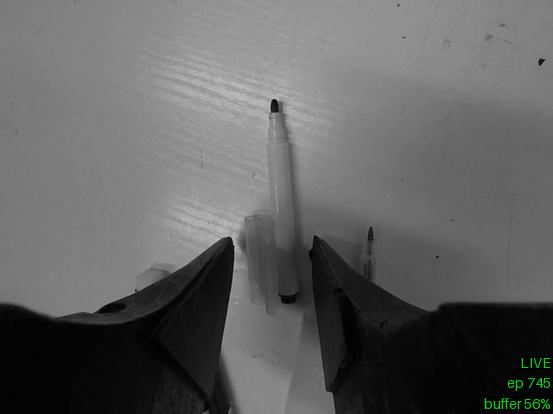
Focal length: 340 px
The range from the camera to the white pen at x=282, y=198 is 14.6 cm.
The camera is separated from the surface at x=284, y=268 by 15.3 cm.
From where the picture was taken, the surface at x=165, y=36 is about 14.4 cm away.
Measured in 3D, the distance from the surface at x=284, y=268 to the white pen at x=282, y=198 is 3.2 cm.
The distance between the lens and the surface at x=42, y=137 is 16.7 cm.
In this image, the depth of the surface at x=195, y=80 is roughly 14.5 cm.
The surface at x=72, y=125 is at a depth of 16.2 cm.
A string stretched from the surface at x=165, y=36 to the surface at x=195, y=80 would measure 2.2 cm.
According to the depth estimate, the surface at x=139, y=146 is 15.7 cm from the camera.
